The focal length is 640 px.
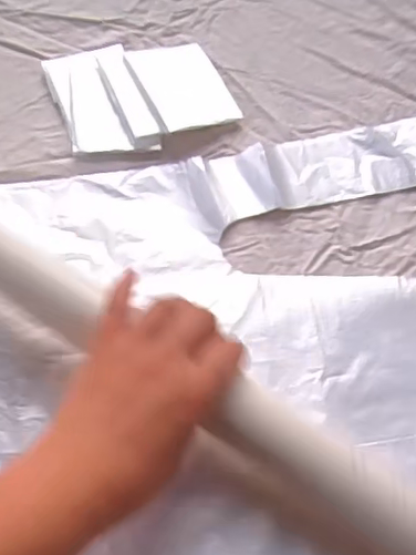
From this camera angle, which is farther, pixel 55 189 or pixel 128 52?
pixel 128 52

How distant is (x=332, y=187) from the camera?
46.1 cm

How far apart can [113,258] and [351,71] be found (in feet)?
0.828

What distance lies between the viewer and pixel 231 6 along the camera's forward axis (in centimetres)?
54.4

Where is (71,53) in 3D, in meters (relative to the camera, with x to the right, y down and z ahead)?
(-0.106, -0.173, 0.495)

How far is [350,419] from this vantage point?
385 millimetres

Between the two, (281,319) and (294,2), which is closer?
(281,319)

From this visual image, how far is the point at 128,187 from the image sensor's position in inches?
17.69

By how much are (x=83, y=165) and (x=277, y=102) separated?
0.514ft

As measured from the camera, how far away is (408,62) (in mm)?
526

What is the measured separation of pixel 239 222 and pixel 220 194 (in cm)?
2.3

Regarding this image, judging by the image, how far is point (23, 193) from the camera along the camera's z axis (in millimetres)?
441

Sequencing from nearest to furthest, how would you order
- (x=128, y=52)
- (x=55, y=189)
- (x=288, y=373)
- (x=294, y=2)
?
(x=288, y=373), (x=55, y=189), (x=128, y=52), (x=294, y=2)

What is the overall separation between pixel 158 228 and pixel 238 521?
0.195 m

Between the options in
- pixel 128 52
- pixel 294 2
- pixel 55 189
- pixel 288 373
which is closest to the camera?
pixel 288 373

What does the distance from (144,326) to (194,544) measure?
129 millimetres

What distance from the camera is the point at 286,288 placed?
42.0cm

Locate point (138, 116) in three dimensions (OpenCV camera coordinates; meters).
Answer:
(-0.050, -0.115, 0.461)

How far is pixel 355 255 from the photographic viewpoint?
44.0cm

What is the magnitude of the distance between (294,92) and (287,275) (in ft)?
0.526

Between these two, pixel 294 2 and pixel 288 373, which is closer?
pixel 288 373

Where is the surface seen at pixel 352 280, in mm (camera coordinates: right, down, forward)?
(96, 2, 430)

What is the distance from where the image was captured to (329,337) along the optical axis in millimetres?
406
